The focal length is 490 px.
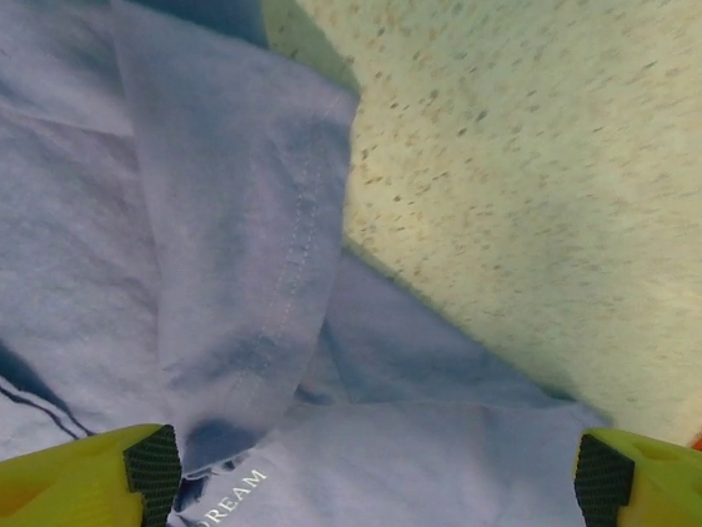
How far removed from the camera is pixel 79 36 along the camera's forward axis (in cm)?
14.7

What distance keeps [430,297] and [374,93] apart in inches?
4.03

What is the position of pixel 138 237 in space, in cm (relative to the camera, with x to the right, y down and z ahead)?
(-7.6, -0.9, 17.5)

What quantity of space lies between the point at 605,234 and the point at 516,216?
71 millimetres

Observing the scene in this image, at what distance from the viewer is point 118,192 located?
6.56 inches

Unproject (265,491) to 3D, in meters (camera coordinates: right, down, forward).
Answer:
(-0.043, 0.115, 0.244)

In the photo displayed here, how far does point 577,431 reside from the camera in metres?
0.343

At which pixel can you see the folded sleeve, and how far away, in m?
(241, 224), 0.175 m

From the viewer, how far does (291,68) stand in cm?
16.6

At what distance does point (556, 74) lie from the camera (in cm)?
22.0

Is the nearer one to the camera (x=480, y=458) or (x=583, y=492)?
(x=583, y=492)

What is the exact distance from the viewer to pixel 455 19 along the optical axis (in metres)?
0.191

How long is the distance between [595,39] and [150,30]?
191 millimetres

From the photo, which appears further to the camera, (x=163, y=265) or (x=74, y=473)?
(x=163, y=265)

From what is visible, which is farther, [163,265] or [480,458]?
[480,458]

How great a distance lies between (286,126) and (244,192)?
0.028 m

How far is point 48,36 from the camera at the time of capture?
0.144 meters

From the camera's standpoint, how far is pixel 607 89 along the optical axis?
23.5 cm
